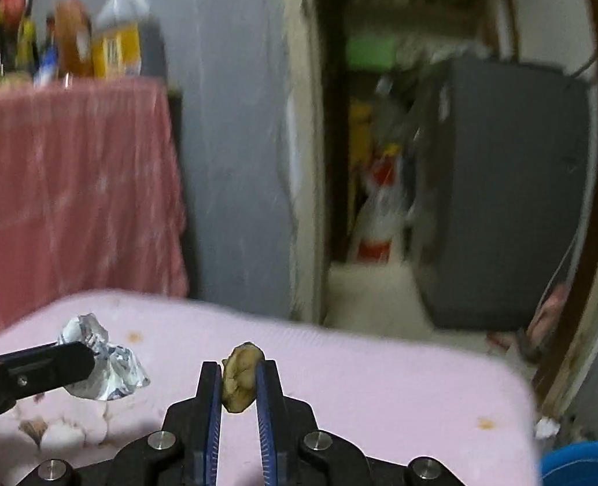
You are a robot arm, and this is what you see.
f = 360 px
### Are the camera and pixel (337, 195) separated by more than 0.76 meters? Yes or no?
yes

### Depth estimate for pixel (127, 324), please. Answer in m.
0.277 meters from the camera.

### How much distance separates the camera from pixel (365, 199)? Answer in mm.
1545 millimeters or so.

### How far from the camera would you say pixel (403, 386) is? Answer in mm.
Depth: 223 millimeters.

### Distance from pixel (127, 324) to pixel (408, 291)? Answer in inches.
I get 48.5 inches.

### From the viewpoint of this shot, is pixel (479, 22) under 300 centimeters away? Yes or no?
yes

